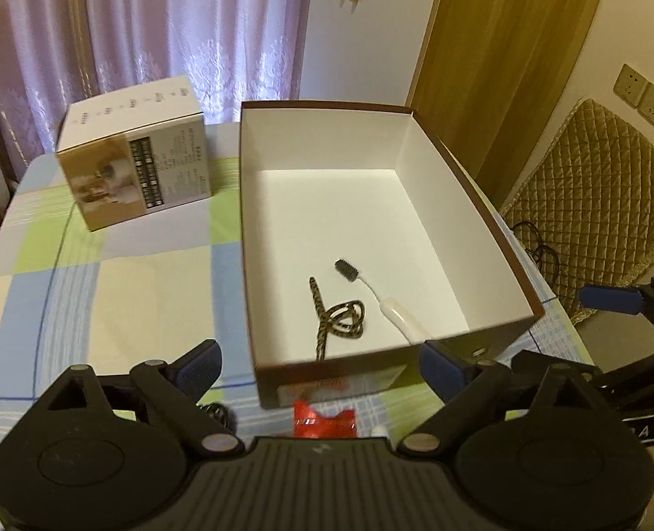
Prompt: What's the as-the-crow-flies distance from the large open box located at 480,225 to the small red packet located at 325,421 (inches)?
Response: 9.7 inches.

Prompt: Which object has the greater depth, the curtain located at 152,32 or the small red packet located at 325,421?
Response: The curtain.

Prompt: Which of the point at 91,91 or the large open box located at 480,225 is the shorter distance from the camera?
Response: The large open box located at 480,225.

Prompt: Range to the worktop located at 111,285 (inches)?
Response: 13.4 inches.

Prompt: Check whether the distance from the camera to the toothbrush located at 381,301 is below 9 inches.
Response: Nope.

Prompt: In terms of depth, which comes first from the camera: the point at 560,120 or the point at 271,267?
Response: The point at 271,267.

Prompt: the point at 240,8 or the smaller printed carton located at 139,161 nearer to camera
Response: The smaller printed carton located at 139,161.

